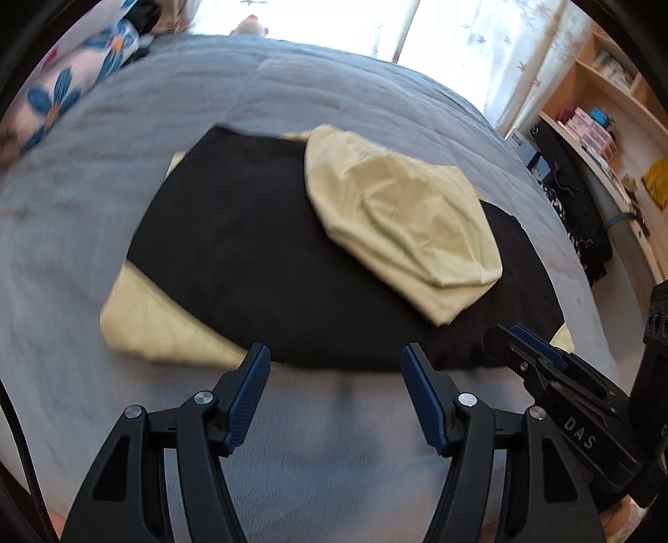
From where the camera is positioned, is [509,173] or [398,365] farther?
[509,173]

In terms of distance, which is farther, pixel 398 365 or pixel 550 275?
pixel 550 275

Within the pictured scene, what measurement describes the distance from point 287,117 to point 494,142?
75.7cm

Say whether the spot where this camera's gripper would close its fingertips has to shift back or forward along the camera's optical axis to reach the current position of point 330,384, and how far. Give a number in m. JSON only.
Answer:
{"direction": "forward", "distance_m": 0.049}

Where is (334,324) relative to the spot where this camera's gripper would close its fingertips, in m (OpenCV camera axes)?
(0.002, -0.001, 0.073)

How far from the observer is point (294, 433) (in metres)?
0.15

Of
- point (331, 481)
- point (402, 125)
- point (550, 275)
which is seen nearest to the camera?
point (331, 481)

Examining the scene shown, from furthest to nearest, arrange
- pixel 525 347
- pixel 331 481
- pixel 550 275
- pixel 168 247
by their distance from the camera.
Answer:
1. pixel 550 275
2. pixel 168 247
3. pixel 331 481
4. pixel 525 347

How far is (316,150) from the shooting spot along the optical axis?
0.28 meters

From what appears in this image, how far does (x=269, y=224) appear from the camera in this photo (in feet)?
0.74

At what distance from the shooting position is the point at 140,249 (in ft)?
0.57

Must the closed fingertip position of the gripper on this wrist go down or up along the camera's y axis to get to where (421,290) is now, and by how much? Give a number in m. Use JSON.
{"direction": "up", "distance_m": 0.028}

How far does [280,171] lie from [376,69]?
33.47 inches

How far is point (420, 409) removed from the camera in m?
0.08

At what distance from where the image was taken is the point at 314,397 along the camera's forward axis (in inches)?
6.77

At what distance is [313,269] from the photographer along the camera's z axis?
0.725 feet

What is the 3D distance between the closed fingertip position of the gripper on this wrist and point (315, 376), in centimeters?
6.0

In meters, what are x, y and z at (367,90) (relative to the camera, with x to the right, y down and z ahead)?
(0.093, -0.509, 0.536)

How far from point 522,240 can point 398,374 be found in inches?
14.89

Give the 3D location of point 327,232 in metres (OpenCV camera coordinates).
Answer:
(-0.004, -0.045, 0.229)

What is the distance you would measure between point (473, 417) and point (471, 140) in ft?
2.64

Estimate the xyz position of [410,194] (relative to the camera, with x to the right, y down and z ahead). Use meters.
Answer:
(0.085, -0.097, 0.260)

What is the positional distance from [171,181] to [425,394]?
282 millimetres

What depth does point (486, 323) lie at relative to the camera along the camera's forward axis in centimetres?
25.0

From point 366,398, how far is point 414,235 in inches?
6.06

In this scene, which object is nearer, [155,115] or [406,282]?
[406,282]

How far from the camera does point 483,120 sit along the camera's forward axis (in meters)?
0.85
